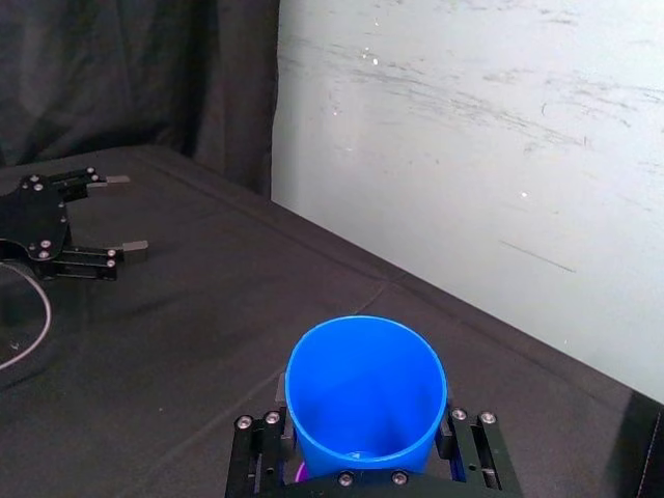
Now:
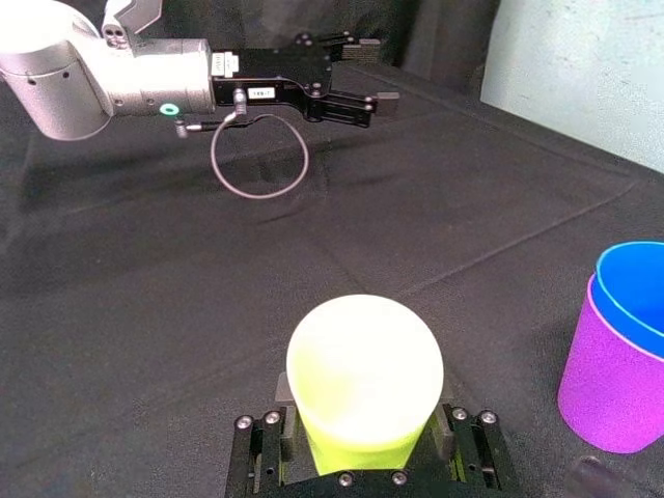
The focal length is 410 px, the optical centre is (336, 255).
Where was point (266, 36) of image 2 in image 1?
[23, 124]
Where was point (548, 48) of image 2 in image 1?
[325, 137]
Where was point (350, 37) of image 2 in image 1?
[94, 175]
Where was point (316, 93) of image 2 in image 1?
[45, 255]
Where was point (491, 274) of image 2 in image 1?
[256, 415]
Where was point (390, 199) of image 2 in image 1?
[161, 333]
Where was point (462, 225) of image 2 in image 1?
[232, 357]
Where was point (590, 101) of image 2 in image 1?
[364, 184]
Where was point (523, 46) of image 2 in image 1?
[306, 133]
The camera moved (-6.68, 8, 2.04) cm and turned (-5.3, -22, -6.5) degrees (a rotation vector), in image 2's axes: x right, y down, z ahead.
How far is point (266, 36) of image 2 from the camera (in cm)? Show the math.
Match in image 1: (23, 124)
Lens distortion: small
With the camera's turn undone = (23, 124) rotated by (5.3, 22, 6.5) degrees = (232, 86)
Shift in y = 86 − 36 = 50 px
Pixels from centre = 86 − 255 = -169 px
Depth = (focal length × move down − pixels from centre × move ahead) / shift = (410 × 8 − (-169) × 2.04) / 50 = (3280 − (-344.76)) / 50 = 3624.76 / 50 = 72.5 cm
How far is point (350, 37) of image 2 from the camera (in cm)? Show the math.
Match in image 1: (94, 175)
Lens distortion: small
With the camera's turn undone = (94, 175) rotated by (5.3, 22, 6.5) degrees = (282, 132)
Shift in y = 132 − 37 = 95 px
Pixels from centre = 132 − 255 = -123 px
Depth = (focal length × move down − pixels from centre × move ahead) / shift = (410 × 8 − (-123) × 2.04) / 95 = (3280 − (-250.92)) / 95 = 3530.92 / 95 = 37.2 cm
